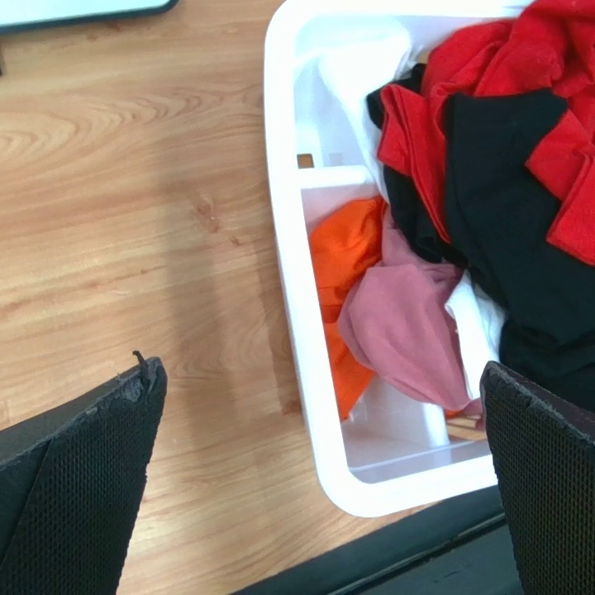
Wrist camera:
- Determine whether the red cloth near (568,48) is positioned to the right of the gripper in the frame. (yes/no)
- yes
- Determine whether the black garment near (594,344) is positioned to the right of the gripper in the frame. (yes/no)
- yes
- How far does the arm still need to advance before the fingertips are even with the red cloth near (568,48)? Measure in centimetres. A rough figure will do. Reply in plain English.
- To be level with the red cloth near (568,48), the gripper must still advance 29 centimetres.
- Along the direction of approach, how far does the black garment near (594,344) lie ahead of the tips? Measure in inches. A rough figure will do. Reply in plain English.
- Projected onto the approach axis, the distance from the fingertips to the black garment near (594,344) comes to 4 inches.
